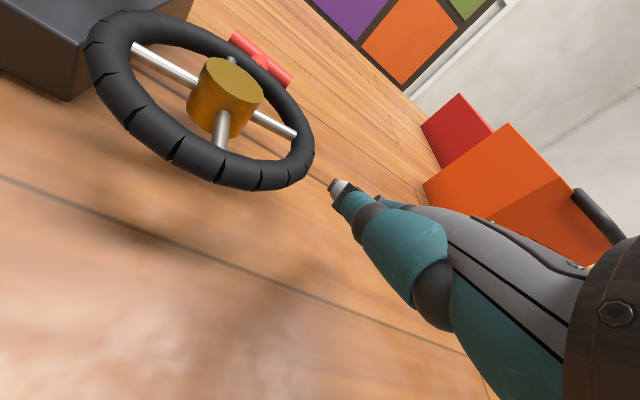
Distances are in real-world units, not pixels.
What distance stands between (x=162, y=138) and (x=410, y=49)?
8.739ft

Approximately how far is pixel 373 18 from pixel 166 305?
255.8 cm

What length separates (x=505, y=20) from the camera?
2334 millimetres

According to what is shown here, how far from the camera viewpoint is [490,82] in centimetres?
268.3

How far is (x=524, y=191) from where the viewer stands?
36.0 centimetres

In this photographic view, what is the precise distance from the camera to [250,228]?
19.9 cm

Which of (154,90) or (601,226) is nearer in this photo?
(154,90)

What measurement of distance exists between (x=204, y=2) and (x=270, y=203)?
12.43 inches

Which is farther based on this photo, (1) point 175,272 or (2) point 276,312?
(2) point 276,312

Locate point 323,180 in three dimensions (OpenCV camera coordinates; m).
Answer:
(0.004, -0.021, 0.301)

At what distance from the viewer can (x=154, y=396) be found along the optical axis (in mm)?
116

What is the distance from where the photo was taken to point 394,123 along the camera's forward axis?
2.147ft

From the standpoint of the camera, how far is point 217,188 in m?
0.201

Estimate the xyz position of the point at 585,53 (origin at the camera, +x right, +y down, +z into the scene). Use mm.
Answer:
(2336, -1289, 2505)

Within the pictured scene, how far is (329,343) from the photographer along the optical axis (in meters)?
0.185

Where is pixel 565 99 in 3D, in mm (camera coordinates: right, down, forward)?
(2410, -987, 2795)

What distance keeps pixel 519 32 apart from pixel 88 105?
3.172 meters

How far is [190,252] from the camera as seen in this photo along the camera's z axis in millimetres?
161

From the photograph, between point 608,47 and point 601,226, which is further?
point 608,47

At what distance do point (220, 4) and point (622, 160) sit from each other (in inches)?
140.36

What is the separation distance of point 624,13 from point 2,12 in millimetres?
3672

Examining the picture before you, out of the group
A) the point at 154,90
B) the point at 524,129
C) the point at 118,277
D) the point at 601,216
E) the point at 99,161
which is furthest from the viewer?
the point at 524,129

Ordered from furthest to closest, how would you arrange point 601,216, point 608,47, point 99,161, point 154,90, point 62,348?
point 608,47
point 601,216
point 154,90
point 99,161
point 62,348
